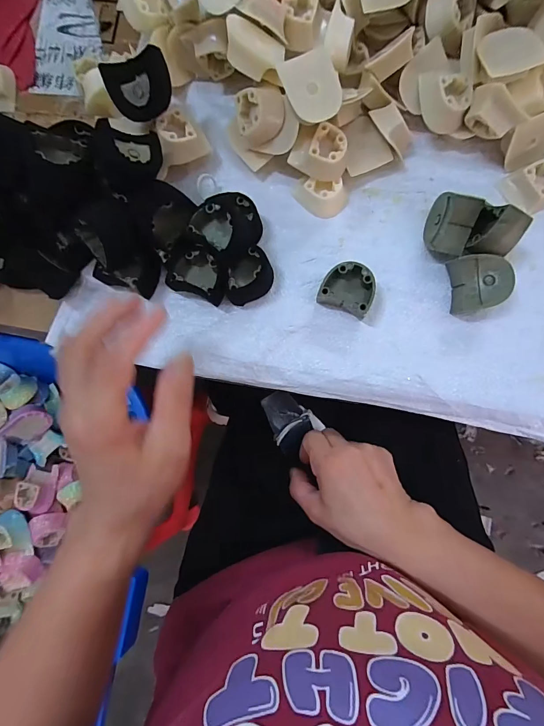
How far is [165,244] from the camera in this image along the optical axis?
29.9 centimetres

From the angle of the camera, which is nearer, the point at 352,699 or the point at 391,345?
the point at 352,699

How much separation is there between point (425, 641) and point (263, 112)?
371 mm

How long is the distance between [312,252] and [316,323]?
2.66 inches

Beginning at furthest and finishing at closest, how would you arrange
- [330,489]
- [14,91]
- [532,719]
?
1. [14,91]
2. [330,489]
3. [532,719]

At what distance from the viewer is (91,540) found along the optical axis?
208 mm

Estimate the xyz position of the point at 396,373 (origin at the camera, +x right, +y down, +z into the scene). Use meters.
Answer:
(0.109, 0.009, 0.308)

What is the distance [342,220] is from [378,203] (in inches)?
1.48

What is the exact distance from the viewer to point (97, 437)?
18.7 centimetres

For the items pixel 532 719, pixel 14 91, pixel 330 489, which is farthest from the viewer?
pixel 14 91

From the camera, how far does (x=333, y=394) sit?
316 millimetres

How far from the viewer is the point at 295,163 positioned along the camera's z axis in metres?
0.306

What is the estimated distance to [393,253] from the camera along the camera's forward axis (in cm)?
32.1

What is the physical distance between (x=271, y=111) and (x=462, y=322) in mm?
239

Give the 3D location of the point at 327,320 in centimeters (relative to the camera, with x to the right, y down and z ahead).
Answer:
(5.0, -3.9, 32.0)

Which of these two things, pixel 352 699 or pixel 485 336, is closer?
pixel 352 699

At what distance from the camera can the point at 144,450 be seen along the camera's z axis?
0.200 m

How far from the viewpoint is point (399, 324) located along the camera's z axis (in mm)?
312

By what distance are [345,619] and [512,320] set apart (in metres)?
0.271

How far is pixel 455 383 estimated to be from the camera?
0.304 meters

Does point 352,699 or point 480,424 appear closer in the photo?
point 352,699

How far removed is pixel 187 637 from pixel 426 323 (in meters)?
0.338

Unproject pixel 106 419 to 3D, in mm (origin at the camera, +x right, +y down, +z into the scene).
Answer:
(-88, 30, 188)
